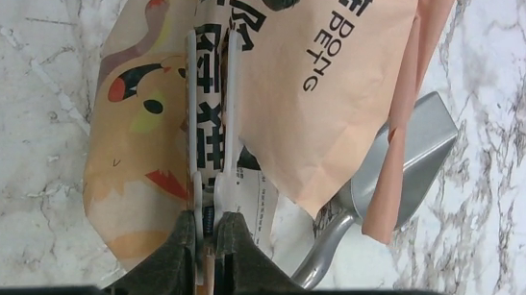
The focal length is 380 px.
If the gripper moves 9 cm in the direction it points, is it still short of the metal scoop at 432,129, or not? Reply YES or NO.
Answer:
YES
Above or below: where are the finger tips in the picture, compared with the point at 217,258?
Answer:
The finger tips appear above the point at 217,258 in the picture.
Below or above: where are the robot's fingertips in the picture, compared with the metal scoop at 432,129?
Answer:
In the picture, the robot's fingertips are below the metal scoop at 432,129.
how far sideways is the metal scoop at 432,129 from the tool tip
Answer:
Close to 0.197 m to the right.
